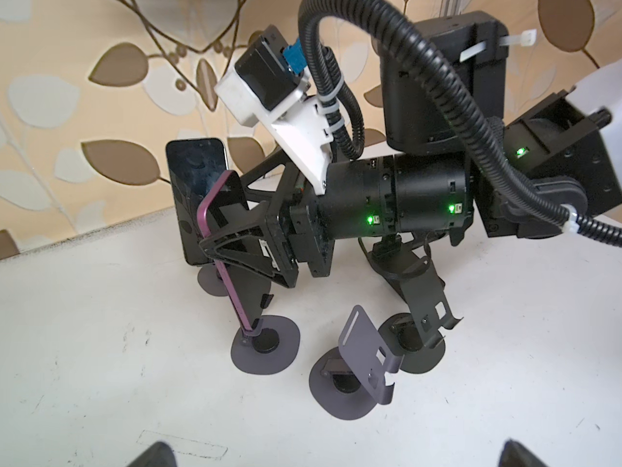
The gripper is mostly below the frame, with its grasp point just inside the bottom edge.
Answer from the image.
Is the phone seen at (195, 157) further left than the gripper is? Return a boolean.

true

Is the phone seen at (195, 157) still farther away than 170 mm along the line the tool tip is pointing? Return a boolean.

true

